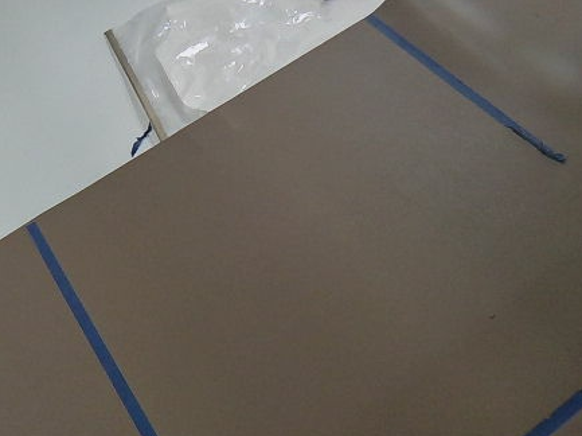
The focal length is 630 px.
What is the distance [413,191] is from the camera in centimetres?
54.6

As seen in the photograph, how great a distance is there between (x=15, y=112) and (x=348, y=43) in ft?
1.45

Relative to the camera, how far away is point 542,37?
0.63 metres

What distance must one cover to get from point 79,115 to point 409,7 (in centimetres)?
41.5

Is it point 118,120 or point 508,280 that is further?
point 118,120

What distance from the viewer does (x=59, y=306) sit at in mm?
521

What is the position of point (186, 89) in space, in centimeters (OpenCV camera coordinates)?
(-13.0, -15.9, 77.5)

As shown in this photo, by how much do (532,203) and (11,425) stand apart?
1.489ft

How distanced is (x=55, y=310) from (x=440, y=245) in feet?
1.07

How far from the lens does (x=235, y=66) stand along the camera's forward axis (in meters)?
0.79

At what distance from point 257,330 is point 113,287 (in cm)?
13.3

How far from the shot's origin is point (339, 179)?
0.56 metres

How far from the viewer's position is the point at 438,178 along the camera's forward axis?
0.55 meters

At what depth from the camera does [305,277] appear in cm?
51.2

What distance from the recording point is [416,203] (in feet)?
1.77

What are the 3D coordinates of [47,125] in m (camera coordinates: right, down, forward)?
(-0.307, -0.116, 0.778)

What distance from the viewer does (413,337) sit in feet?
1.56

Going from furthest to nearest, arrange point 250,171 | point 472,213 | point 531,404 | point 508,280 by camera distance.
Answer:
point 250,171, point 472,213, point 508,280, point 531,404

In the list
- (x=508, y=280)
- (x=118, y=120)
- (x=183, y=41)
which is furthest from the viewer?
(x=183, y=41)

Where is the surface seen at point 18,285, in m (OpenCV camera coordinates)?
(-0.239, 0.059, 0.535)

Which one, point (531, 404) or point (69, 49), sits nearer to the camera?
point (531, 404)

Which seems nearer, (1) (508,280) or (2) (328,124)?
(1) (508,280)

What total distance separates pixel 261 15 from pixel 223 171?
0.34 metres
